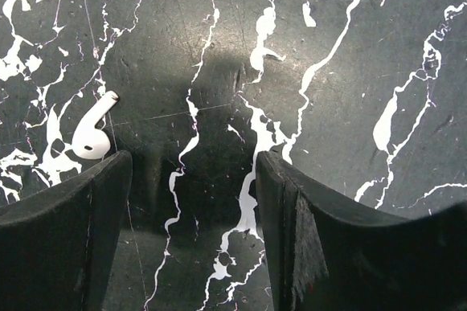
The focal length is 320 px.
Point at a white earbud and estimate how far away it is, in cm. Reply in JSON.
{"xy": [91, 141], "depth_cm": 14.8}
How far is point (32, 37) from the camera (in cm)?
14.6
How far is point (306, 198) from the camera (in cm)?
8.6
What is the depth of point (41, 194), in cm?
9.1
